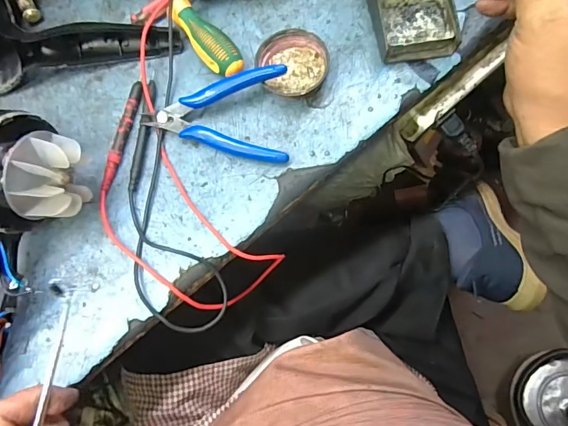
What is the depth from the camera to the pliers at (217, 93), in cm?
35.8
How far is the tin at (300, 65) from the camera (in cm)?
37.8
